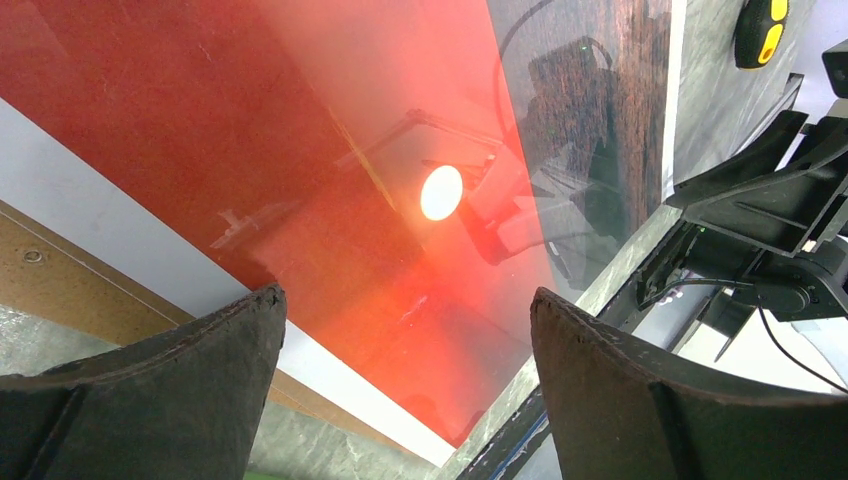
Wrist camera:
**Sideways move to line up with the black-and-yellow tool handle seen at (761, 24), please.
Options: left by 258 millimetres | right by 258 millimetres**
right by 258 millimetres

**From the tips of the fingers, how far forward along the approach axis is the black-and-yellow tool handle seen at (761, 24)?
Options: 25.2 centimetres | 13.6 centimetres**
25.2 centimetres

